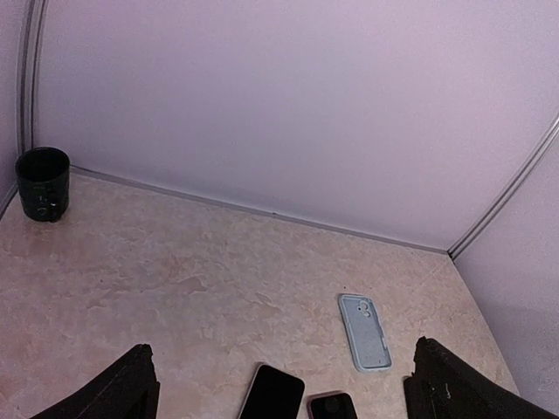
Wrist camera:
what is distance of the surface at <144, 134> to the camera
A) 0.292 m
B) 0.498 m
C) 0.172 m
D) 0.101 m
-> B) 0.498 m
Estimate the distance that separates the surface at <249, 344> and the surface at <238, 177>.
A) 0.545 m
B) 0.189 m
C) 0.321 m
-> C) 0.321 m
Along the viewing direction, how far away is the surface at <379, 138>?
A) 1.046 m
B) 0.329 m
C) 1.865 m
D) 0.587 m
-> D) 0.587 m
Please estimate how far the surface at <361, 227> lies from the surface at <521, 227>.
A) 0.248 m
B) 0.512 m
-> B) 0.512 m
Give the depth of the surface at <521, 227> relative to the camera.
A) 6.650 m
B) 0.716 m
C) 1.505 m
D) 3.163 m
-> B) 0.716 m
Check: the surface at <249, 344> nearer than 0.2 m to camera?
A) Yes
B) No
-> B) No
